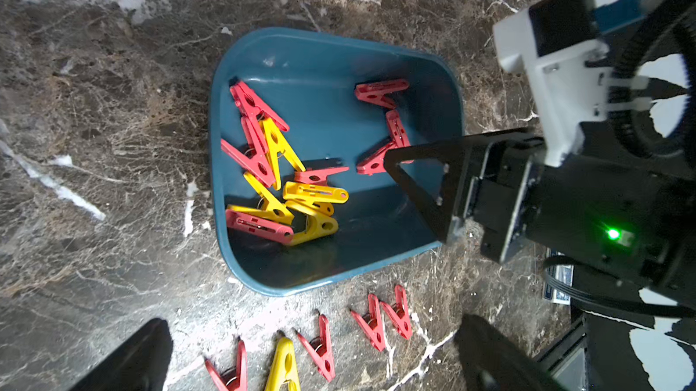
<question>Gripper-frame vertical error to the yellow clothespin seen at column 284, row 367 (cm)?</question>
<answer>17.5 centimetres down</answer>
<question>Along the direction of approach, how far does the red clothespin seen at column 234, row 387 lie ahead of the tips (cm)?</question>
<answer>approximately 7.0 centimetres</answer>
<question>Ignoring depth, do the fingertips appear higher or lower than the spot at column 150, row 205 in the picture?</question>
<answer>lower</answer>
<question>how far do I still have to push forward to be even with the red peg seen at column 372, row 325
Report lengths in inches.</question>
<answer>approximately 5.6 inches</answer>
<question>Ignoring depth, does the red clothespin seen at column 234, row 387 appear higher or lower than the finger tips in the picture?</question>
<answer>lower</answer>
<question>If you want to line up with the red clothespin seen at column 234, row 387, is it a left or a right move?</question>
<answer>left</answer>
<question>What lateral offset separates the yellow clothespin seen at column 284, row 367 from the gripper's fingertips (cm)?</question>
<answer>2.3 centimetres left</answer>
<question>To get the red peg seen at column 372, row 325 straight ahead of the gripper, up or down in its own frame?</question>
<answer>down</answer>
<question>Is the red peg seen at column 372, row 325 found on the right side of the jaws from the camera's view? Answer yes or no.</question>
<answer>yes</answer>
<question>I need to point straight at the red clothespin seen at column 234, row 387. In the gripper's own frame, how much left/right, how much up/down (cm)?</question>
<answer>6.0 centimetres left; 16.5 centimetres down</answer>
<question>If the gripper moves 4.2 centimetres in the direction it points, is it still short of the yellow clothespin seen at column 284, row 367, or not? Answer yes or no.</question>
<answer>yes</answer>
